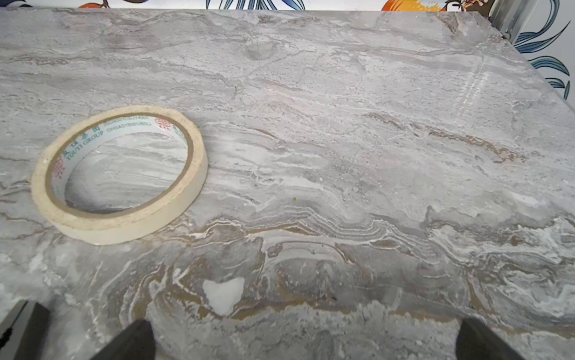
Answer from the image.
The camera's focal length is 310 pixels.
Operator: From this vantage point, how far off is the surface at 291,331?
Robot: 15.8 cm
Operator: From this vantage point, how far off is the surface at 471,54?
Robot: 32.8 cm
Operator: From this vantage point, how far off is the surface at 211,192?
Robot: 21.0 cm
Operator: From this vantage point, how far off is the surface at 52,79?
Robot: 28.3 cm
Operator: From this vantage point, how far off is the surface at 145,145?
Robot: 23.5 cm
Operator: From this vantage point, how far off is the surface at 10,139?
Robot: 23.7 cm
